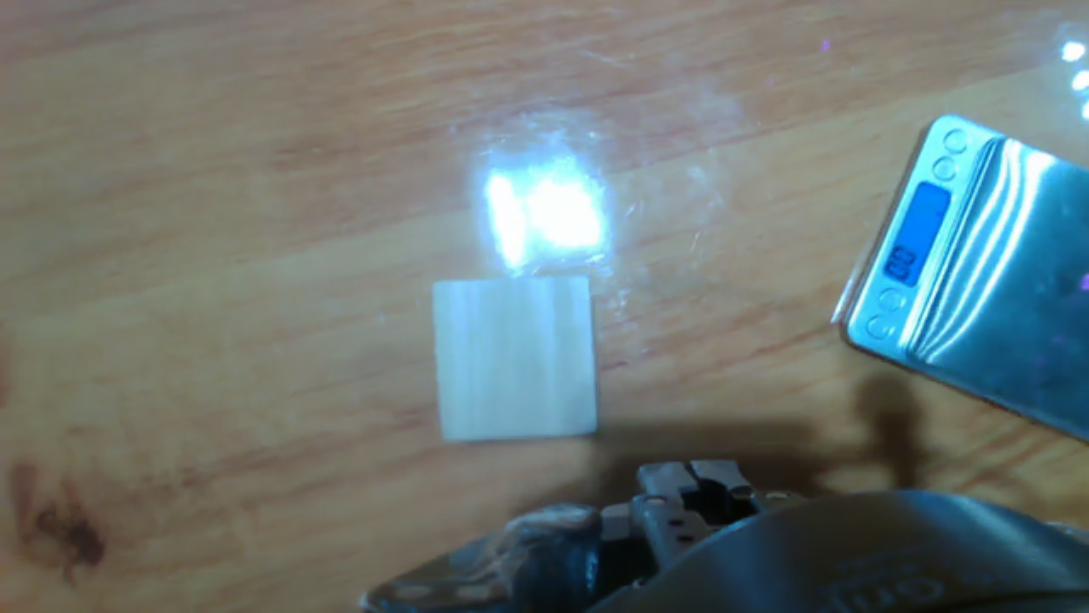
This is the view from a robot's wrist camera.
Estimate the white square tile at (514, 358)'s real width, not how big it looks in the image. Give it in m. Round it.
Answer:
0.06
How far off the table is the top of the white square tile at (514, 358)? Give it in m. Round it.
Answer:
0.06
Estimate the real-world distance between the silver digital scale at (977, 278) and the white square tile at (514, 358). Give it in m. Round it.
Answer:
0.20
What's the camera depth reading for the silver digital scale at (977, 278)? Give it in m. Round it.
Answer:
0.32
